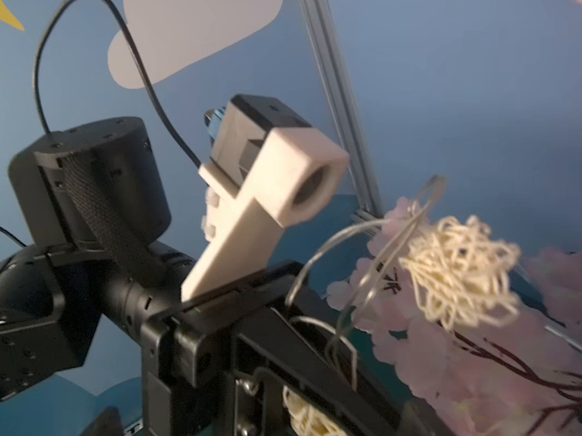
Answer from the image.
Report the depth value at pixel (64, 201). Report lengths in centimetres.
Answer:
Its depth is about 17.6 cm.
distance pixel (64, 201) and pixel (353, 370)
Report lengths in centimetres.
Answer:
roughly 15.6 cm
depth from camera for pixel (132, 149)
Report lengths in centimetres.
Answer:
Close to 18.3 cm.
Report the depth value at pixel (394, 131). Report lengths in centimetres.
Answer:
The depth is 64.6 cm.
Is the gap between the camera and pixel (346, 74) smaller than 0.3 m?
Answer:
No.
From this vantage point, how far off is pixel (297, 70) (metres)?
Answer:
It's about 0.664 m away.
